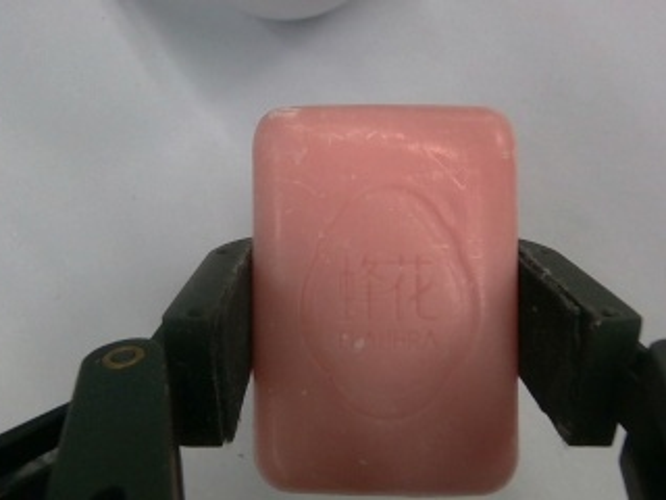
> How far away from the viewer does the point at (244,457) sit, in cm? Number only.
14.2
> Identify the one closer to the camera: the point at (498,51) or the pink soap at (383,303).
pink soap at (383,303)
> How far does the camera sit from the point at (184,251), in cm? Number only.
15.2
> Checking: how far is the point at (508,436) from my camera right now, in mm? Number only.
77
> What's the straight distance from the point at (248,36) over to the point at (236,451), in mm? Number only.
141
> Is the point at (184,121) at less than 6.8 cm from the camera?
No.
